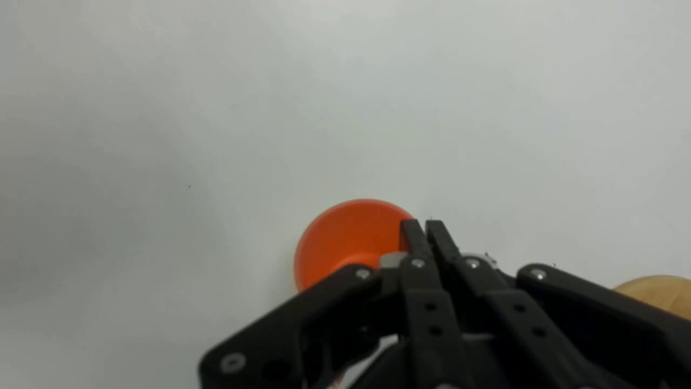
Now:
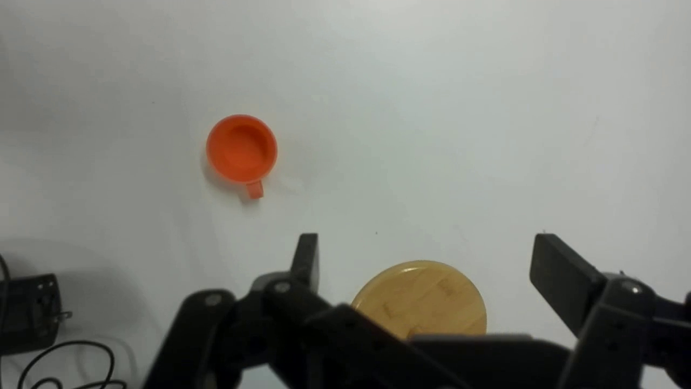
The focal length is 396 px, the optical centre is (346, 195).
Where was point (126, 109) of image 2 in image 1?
[158, 212]
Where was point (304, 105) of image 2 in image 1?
[403, 119]
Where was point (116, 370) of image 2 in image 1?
out of view
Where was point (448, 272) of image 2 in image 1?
[674, 288]
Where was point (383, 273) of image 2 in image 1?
hidden
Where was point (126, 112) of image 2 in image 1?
[159, 216]
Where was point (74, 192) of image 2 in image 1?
[121, 355]
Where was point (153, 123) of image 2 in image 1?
[201, 219]
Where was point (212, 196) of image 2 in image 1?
hidden
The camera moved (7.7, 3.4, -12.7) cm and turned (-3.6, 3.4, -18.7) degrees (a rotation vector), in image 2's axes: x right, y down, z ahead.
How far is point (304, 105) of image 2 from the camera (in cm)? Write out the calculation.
Match in image 1: (403, 119)
Lens distortion: small
Corrected for the turn = (403, 119) rotated by (3.6, -3.4, 18.7) degrees = (406, 113)
Parallax in x = 406 − 304 = 102 px
Pixels from centre = 406 − 346 = 60 px
Depth = (focal length × move right − pixels from centre × move ahead) ÷ parallax = (396 × 7.7 − 60 × (-12.7)) ÷ 102 = (3049.2 − (-762)) ÷ 102 = 3811.2 ÷ 102 = 37.4 cm
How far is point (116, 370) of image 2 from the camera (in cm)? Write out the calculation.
Match in image 1: out of view, so can't triangulate
Depth ≈ 41.1 cm
